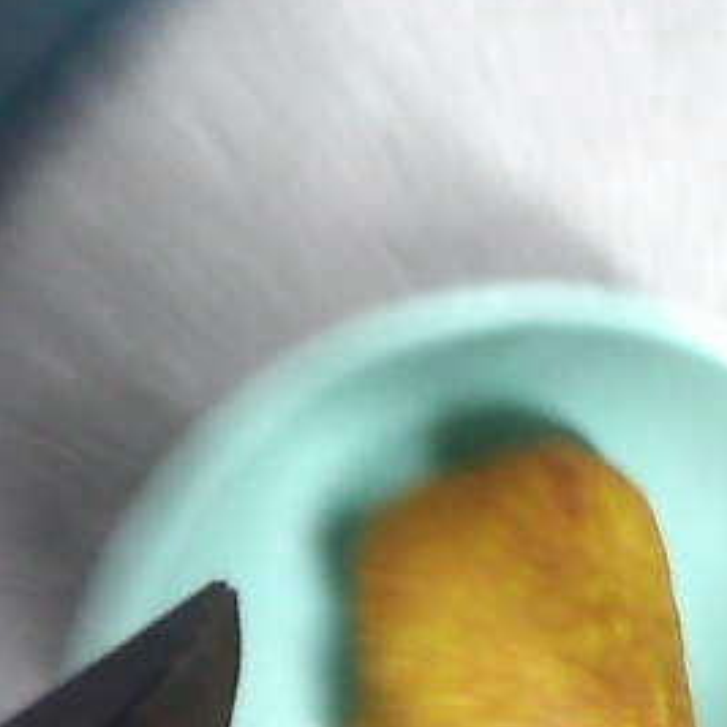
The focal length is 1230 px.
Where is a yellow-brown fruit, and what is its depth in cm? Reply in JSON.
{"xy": [524, 720], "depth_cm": 17.0}
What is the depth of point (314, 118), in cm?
22.0
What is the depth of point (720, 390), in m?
0.186
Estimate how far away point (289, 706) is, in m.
0.207
